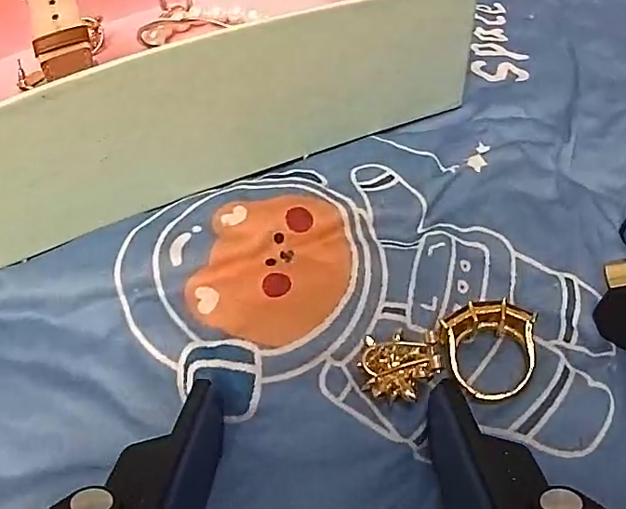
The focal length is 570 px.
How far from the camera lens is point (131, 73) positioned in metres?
0.130

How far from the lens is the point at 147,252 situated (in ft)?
0.484

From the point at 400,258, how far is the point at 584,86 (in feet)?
0.408

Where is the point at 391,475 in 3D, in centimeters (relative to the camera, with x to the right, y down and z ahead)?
(1.5, 4.4, 10.7)

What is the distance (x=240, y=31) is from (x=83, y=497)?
0.112 m

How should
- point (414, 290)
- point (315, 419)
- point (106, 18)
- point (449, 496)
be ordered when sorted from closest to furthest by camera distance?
1. point (449, 496)
2. point (315, 419)
3. point (414, 290)
4. point (106, 18)

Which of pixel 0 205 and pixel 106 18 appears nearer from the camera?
pixel 0 205

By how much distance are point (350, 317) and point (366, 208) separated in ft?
0.119

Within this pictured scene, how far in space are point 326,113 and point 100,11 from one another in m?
0.154

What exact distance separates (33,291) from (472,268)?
0.117 metres

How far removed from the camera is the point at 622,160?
0.573 ft

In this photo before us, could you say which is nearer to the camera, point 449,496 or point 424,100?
point 449,496

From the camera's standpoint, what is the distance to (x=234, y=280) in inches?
5.59

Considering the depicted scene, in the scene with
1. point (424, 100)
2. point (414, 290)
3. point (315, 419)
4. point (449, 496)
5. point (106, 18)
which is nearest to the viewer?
point (449, 496)

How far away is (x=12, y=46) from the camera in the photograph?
236 millimetres

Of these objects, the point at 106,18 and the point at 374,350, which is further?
the point at 106,18

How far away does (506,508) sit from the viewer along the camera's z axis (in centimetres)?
7.6

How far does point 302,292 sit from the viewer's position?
0.140 m

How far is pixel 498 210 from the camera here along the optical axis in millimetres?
159

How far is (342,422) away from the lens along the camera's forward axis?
0.383 ft

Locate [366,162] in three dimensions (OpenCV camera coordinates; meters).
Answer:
(0.016, -0.028, 0.172)

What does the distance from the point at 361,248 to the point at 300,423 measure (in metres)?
0.051

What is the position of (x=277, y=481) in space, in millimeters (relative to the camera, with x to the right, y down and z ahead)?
(-7, 45, 107)
